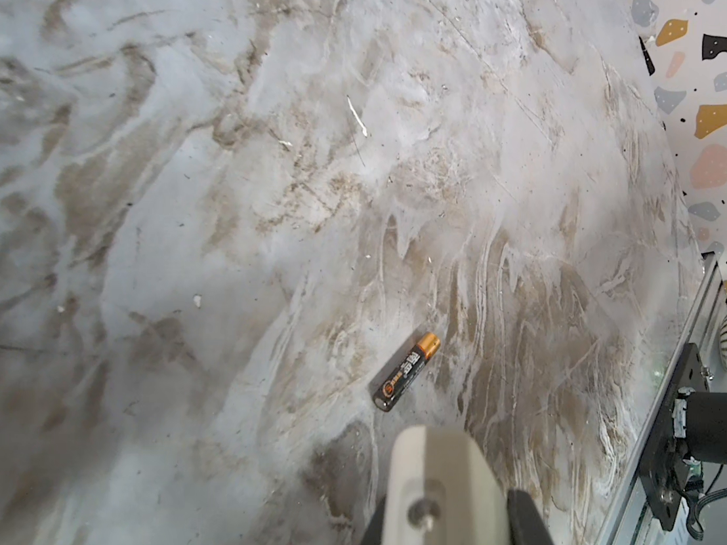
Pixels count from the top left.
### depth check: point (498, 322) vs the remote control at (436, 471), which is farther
point (498, 322)

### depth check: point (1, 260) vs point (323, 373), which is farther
point (323, 373)

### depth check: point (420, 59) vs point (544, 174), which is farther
point (544, 174)

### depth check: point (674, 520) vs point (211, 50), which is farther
point (674, 520)

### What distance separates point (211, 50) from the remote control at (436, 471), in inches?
6.8 inches

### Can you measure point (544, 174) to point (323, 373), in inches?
8.9 inches

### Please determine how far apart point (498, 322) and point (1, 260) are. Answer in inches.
8.7 inches

